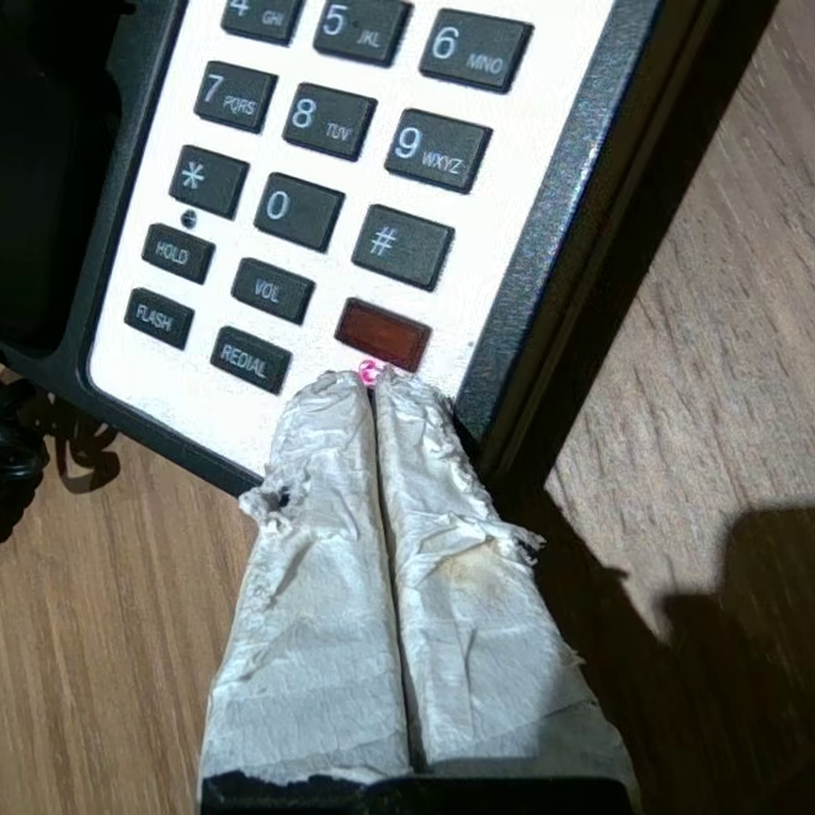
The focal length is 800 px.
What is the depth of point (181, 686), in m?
0.176
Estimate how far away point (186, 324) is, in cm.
14.5
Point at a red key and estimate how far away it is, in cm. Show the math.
Position in the image: (381, 335)
Endpoints: (342, 318), (424, 351)
Apparent size = sqrt((424 - 342)^2 + (351 - 318)^2) = 88 px
Real size: about 1.5 cm
Depth = focal length * real size / apparent size = 800 * 1.5 / 88 = 13.6 cm
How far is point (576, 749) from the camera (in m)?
0.071
